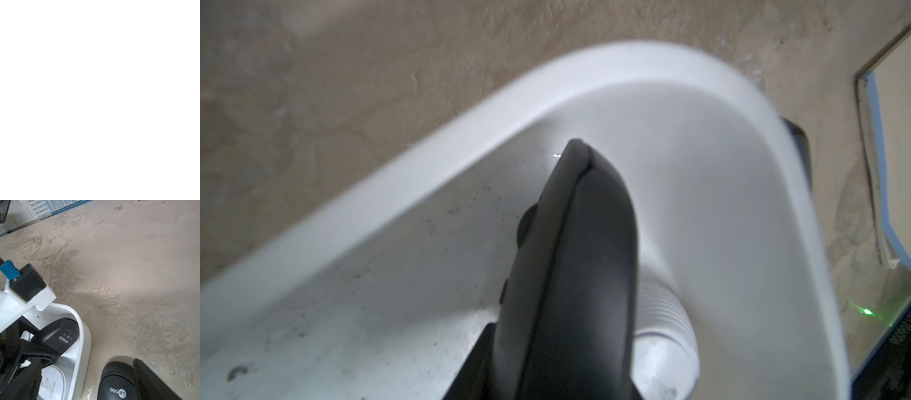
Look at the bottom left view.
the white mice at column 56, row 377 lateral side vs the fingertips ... Left
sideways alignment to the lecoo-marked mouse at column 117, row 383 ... Right 4 centimeters
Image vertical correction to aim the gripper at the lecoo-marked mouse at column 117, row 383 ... Down
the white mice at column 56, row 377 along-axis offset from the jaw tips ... 5 centimeters
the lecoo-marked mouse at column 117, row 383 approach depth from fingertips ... 3 centimeters
